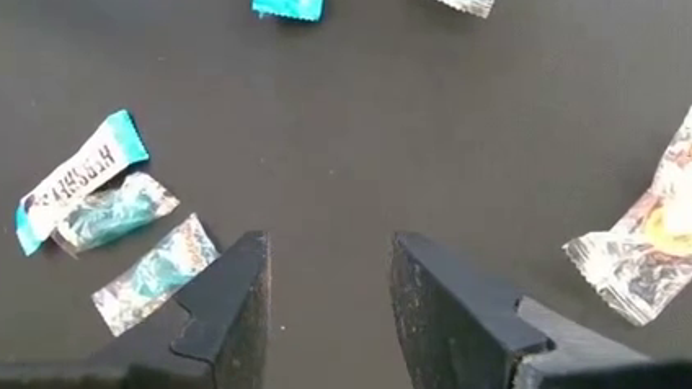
Question: Find the distance between pixel (389, 5) and pixel (472, 321). Use cm. No need to be exact.
Answer: They're about 21 cm apart.

Question: checking depth order, pixel (539, 259) or pixel (472, 321) nearer the camera?
Answer: Should be pixel (472, 321).

Question: Does pixel (389, 5) fall at a range of less than 50 cm from the camera?
Answer: Yes

Question: What depth would a depth sensor at the camera report for pixel (75, 185)? Use cm. No need to be exact.
Answer: 28 cm or so.

Question: What's the distance between pixel (15, 175) and pixel (539, 259)? Use cm. No need to be exact.
Answer: Close to 30 cm.

